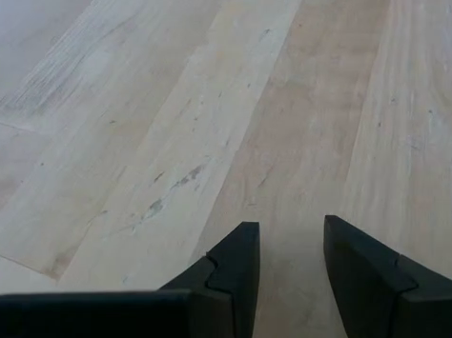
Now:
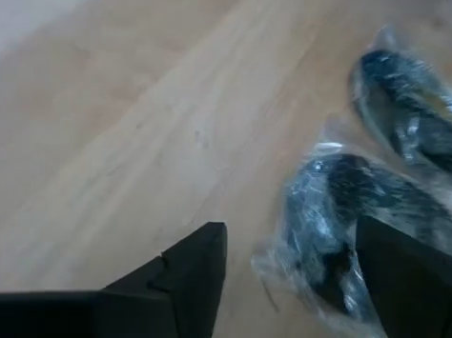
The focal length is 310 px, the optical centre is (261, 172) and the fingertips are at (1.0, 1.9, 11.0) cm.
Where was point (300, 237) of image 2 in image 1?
out of view
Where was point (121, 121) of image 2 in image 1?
[363, 125]
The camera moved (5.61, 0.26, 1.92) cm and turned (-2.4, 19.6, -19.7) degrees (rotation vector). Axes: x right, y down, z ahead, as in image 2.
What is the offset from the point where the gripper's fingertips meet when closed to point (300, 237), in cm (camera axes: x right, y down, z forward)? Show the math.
In image 1: out of view, so can't triangulate
Depth by eye ~ 11.5 cm
Right of the camera = (x - centre x) * depth / focal length = (300 - 261) * 11.5 / 310 = 1.4 cm
Down from the camera = (y - centre y) * depth / focal length = (237 - 172) * 11.5 / 310 = 2.4 cm
From the fingertips = (right, down, depth) - fingertips = (1.4, 2.4, 11.5) - (1.0, 1.9, 11.0) = (0.4, 0.5, 0.5) cm
Between the fingers? yes
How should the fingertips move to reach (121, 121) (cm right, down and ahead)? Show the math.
In image 1: (363, 125)
Lens distortion: small
Corrected for the turn = (363, 125) rotated by (2.4, -19.6, 19.7) degrees = (267, 133)
Shift in x = 267 - 121 = 146 px
Pixels from centre = 267 - 261 = 6 px
Depth = (focal length * move right - pixels from centre * move ahead) / shift = (310 * 5.61 - 6 * 1.92) / 146 = (1739.1 - 11.52) / 146 = 1727.58 / 146 = 11.8 cm
Right of the camera = (x - centre x) * depth / focal length = (121 - 261) * 11.8 / 310 = -5.3 cm
Down from the camera = (y - centre y) * depth / focal length = (121 - 172) * 11.8 / 310 = -1.9 cm
From the fingertips = (right, down, depth) - fingertips = (-5.3, -1.9, 11.8) - (1.0, 1.9, 11.0) = (-6.3, -3.8, 0.8) cm
Between the fingers? no
